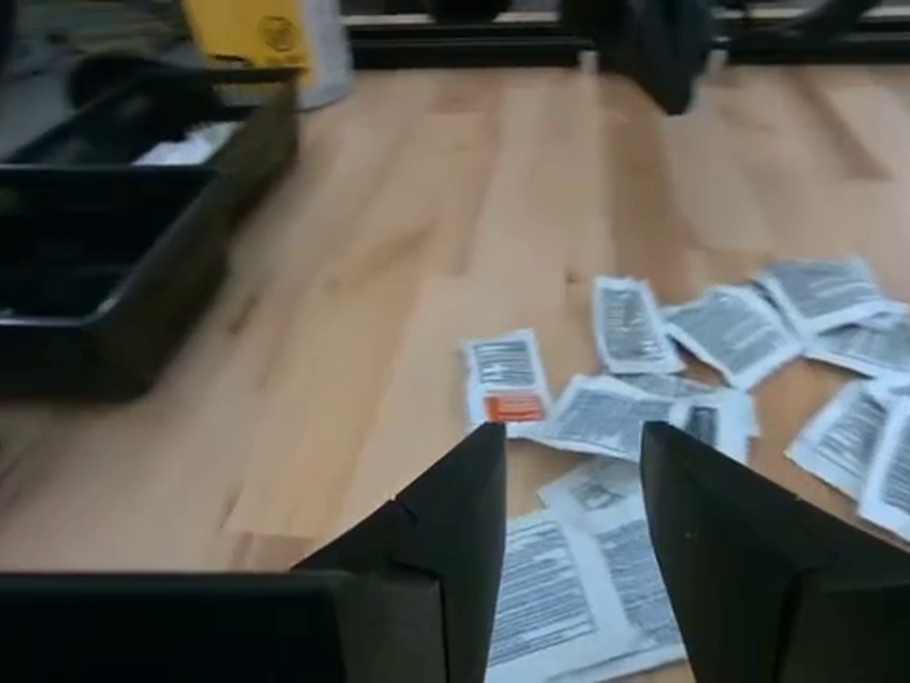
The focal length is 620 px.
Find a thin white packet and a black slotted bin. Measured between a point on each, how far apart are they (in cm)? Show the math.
Thin white packet: at (637, 351), depth ≈ 25.3 cm
Black slotted bin: at (69, 258), depth ≈ 31.5 cm
Difference across the image ≈ 28.6 cm
Depth difference = 31.5 − 25.3 = 6.2 cm
Total distance = √(difference across the image² + depth difference²) = √(28.6² + 6.2²) = 29.3 cm
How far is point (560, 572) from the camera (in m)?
0.181
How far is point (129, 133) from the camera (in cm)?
38.5
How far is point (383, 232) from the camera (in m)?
0.339
